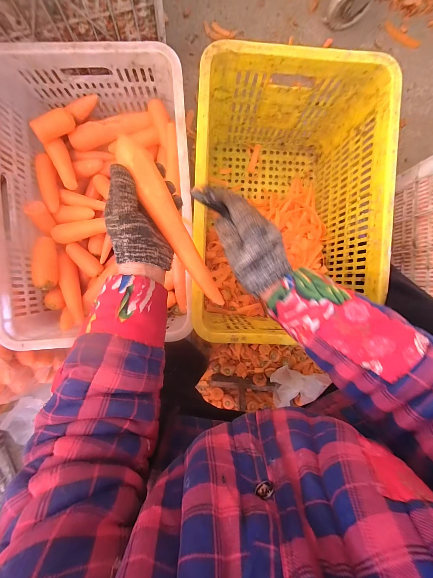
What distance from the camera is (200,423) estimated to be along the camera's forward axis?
31.7 centimetres

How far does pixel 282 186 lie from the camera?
0.714 metres

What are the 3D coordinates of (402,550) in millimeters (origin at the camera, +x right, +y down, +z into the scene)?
(97, 135, 125)

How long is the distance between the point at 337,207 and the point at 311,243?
0.339 feet

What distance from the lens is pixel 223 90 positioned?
0.507 metres

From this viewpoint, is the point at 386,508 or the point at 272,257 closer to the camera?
the point at 386,508

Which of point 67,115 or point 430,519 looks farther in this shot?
point 67,115

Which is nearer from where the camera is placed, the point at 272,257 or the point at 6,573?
the point at 6,573

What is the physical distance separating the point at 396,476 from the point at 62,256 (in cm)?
64.5

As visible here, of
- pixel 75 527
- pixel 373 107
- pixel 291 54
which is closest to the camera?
pixel 75 527

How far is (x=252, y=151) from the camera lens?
0.710 metres

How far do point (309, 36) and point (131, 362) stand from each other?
1003mm

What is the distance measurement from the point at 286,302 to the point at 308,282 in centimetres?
3.3

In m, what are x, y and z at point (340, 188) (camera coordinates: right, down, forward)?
(0.299, -0.242, 0.582)

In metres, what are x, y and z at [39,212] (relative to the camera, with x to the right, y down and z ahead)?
(-0.375, -0.162, 0.511)

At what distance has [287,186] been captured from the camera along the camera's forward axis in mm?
713

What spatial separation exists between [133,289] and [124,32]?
622mm

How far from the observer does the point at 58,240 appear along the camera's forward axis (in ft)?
1.770

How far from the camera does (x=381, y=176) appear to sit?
1.478 ft

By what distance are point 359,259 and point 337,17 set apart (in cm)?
70.9

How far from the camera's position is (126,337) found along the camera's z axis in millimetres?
251

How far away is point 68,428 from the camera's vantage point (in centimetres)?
22.1

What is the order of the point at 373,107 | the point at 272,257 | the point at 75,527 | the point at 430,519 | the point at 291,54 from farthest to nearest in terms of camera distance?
the point at 373,107 → the point at 291,54 → the point at 272,257 → the point at 75,527 → the point at 430,519
